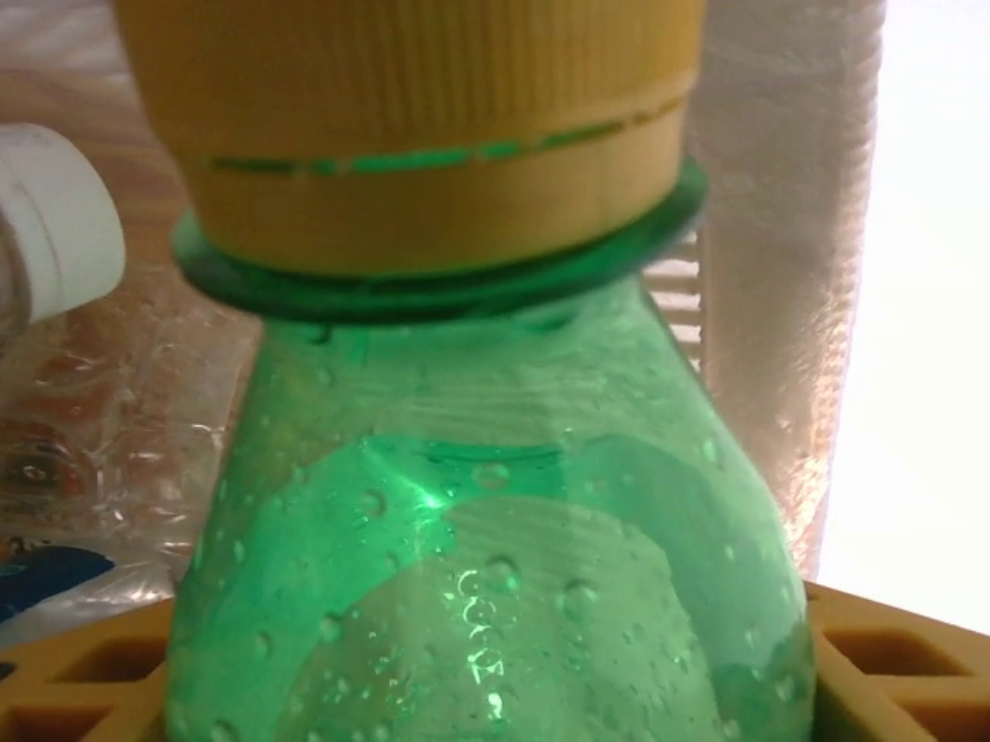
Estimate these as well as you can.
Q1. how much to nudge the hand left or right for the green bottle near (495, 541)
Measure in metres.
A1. 0.001 m left.

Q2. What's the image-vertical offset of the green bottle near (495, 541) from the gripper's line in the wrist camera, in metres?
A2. 0.035 m up.

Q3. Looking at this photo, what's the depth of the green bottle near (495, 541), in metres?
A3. 0.054 m.

